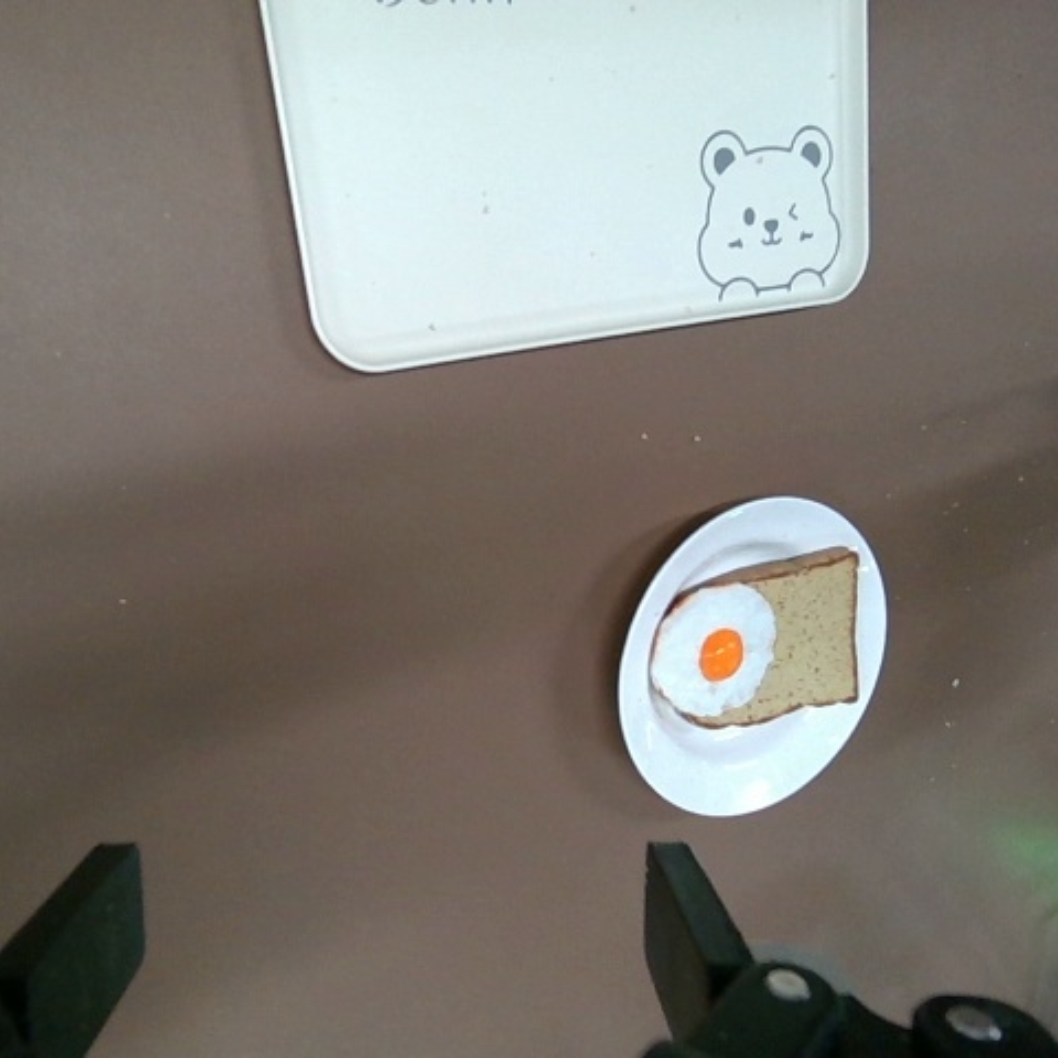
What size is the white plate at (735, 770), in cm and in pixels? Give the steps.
Actual size ≈ 22.3 cm
Edge pixels: (677, 805), (826, 507)
Size in pixels = √((826 − 677)² + (805 − 507)²) = 333 px
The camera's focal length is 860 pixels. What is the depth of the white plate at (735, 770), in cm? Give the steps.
Distance = focal length × actual size ÷ size in pixels = 860 × 22.3 ÷ 333 = 57.6 cm
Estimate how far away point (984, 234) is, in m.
0.616
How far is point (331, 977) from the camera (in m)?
0.527
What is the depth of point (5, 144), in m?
0.378
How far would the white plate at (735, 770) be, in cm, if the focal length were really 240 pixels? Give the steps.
Distance = focal length × actual size ÷ size in pixels = 240 × 22.3 ÷ 333 = 16.1 cm
